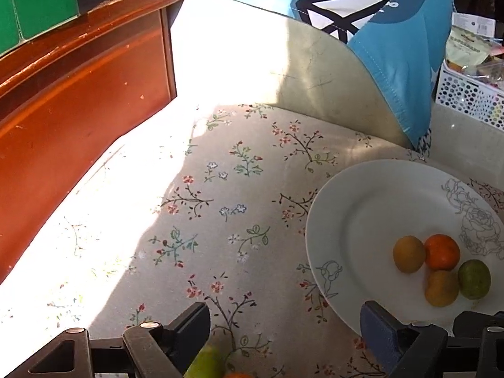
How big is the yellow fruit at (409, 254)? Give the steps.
Real span ≈ 3.0 cm
Edge pixels: (409, 236), (409, 273)
Apparent span = 273 - 236 = 37 px
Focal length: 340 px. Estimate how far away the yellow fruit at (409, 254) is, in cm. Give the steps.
Depth = focal length · real span / apparent span = 340 · 3.0 / 37 = 27.6 cm
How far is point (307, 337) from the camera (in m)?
0.24
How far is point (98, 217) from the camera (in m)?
0.29
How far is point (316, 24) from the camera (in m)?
0.30
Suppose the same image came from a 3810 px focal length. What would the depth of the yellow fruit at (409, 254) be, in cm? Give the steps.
Depth = focal length · real span / apparent span = 3810 · 3.0 / 37 = 308.9 cm
